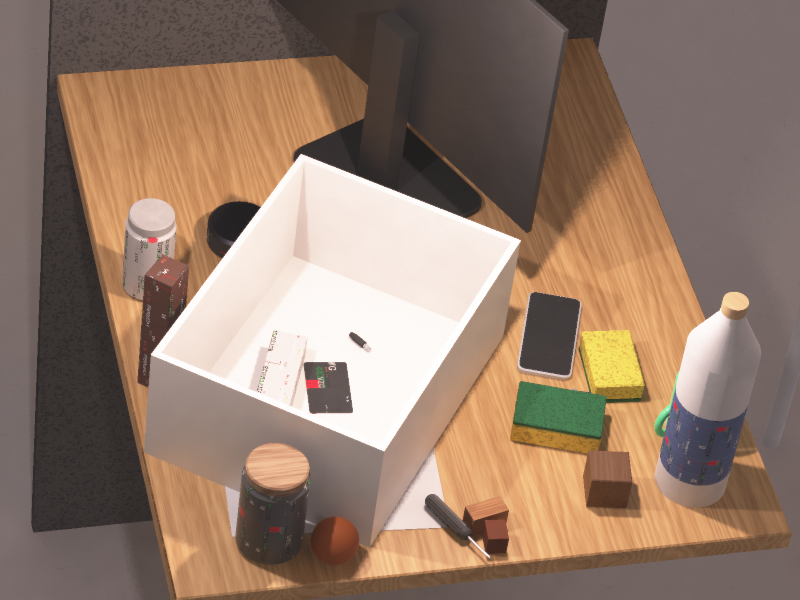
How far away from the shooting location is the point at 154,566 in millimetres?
4921

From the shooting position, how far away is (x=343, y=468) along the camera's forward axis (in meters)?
3.68

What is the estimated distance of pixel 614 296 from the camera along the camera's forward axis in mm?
4093

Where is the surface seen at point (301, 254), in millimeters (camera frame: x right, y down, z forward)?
(-126, -58, 4070)

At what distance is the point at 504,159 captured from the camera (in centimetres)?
394.5

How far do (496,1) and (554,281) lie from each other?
1.449 ft

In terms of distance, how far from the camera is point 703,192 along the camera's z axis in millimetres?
5658

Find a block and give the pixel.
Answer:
(484,513)

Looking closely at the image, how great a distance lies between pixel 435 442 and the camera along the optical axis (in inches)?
152.66

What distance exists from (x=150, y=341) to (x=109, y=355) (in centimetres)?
86.8

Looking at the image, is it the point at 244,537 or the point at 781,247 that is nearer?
the point at 244,537

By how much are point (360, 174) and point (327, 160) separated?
0.05 m

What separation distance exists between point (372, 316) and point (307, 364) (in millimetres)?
123

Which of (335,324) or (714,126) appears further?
(714,126)

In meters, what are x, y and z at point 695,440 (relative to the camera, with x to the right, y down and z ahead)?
(0.350, 0.166, 3.770)

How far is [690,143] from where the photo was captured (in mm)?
5747

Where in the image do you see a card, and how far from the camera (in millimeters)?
(328,387), 3922 millimeters

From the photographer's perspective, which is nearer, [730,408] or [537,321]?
[730,408]

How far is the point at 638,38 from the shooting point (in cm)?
594.0
